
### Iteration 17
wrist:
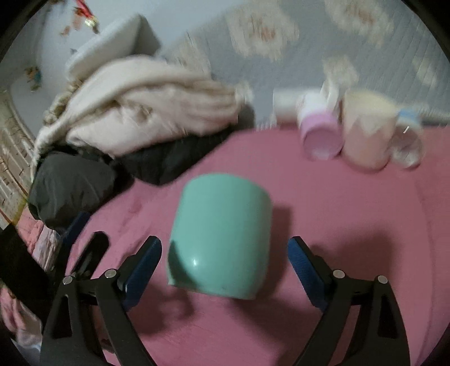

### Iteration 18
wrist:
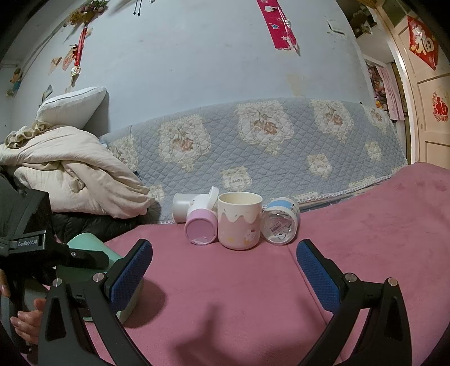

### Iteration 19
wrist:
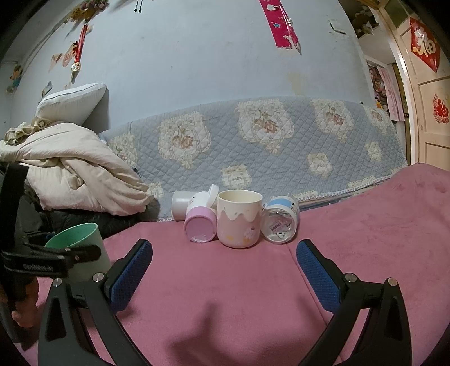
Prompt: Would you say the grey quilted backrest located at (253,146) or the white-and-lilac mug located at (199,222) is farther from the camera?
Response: the grey quilted backrest

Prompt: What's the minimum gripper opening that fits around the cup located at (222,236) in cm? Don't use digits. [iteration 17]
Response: eight centimetres

